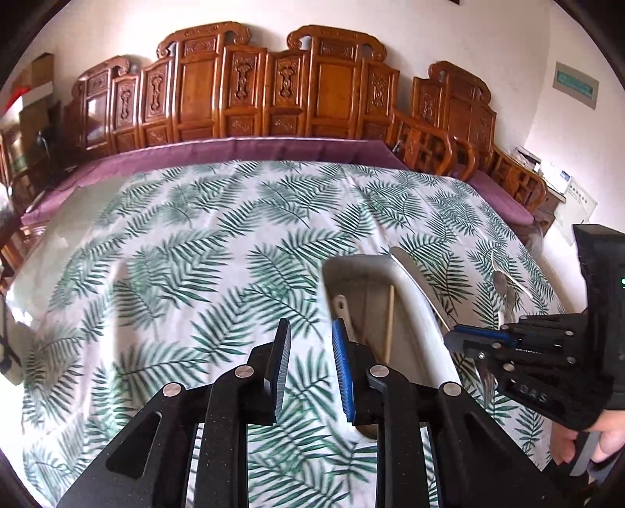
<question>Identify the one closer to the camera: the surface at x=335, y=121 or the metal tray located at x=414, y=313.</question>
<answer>the metal tray located at x=414, y=313</answer>
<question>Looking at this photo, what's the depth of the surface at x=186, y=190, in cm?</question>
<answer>46.3cm</answer>
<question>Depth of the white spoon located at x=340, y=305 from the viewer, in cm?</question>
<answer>28.8cm</answer>
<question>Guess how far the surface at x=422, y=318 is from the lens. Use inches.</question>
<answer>10.6in</answer>
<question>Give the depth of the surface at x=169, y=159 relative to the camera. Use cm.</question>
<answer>83.5cm</answer>
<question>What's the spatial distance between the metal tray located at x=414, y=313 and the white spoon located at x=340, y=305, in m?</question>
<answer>0.098m</answer>
